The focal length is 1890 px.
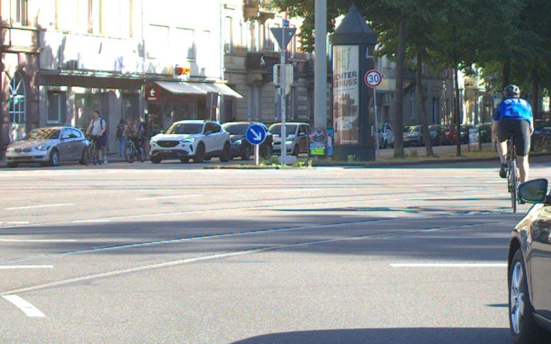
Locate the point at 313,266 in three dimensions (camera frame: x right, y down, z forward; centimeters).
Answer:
(34, 84, 1690)

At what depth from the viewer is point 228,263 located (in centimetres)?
1695

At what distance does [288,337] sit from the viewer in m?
11.9

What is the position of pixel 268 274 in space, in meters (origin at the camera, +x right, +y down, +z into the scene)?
(-0.06, 0.86, 15.98)

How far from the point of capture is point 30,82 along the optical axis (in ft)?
246

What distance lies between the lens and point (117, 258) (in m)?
17.4

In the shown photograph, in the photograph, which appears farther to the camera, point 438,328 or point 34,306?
point 34,306

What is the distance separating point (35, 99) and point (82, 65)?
4.02 metres

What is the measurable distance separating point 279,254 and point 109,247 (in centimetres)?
195

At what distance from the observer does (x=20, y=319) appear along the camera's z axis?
12.6 m

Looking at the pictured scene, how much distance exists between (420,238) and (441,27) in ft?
180

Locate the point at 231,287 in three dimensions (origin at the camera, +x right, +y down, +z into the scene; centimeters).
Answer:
(-34, 90, 1495)

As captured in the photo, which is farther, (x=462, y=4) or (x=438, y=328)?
(x=462, y=4)

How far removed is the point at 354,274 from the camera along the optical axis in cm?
1602

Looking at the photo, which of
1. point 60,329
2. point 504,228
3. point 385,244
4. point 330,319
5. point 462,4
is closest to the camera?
point 60,329

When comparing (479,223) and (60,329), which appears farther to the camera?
(479,223)

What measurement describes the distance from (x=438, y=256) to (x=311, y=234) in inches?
113

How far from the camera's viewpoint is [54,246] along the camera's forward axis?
18.9 meters

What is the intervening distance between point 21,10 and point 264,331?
62820 mm

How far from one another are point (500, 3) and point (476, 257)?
52.2m

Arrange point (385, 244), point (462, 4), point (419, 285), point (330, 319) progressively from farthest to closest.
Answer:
point (462, 4) → point (385, 244) → point (419, 285) → point (330, 319)

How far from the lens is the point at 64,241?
19.4 m

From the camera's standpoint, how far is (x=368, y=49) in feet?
213
